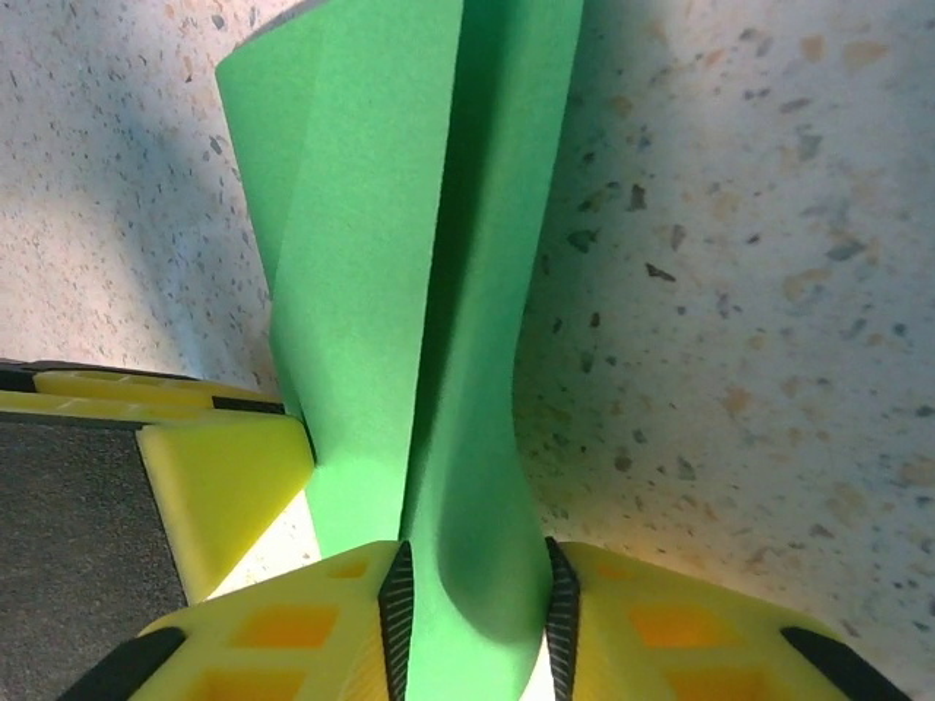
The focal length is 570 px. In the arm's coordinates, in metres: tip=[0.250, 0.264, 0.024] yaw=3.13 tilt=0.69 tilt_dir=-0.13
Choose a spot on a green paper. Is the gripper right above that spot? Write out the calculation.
Green paper: at (336, 98)
Where the gripper would land: (478, 568)
Gap right in the image ≈ -0.033 m
Gap up in the image ≈ 0.071 m
Image right, in the arm's axes = (cos(yaw), sin(yaw)) = (cos(3.13), sin(3.13)) = (-1.000, 0.012)
Image up, in the arm's axes = (-sin(yaw), cos(yaw)) = (-0.012, -1.000)
Move = gap right × image right + gap up × image up = -0.033 × (-1.000, 0.012) + 0.071 × (-0.012, -1.000) = (0.032, -0.071) m
New position = tip + move = (0.250, 0.264) + (0.032, -0.071) = (0.282, 0.193) m
Length of the move = √(0.032² + (-0.071)²) = 0.078 m
Lined up (within 0.02 m)? 0.078 ≥ 0.02, so no
